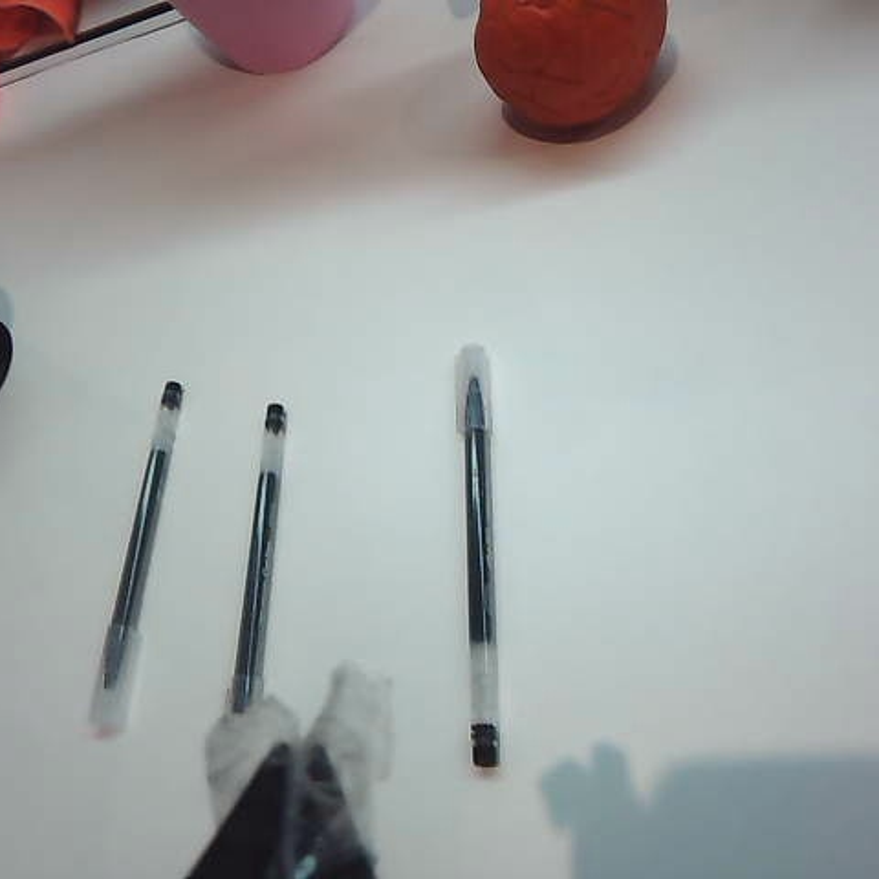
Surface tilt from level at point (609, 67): 90 degrees
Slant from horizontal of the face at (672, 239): 0 degrees
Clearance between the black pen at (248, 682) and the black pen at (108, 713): 4.6 cm
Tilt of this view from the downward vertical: 34 degrees
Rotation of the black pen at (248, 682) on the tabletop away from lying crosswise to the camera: 90 degrees
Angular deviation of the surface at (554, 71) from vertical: 5 degrees
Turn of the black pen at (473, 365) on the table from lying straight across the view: 90 degrees
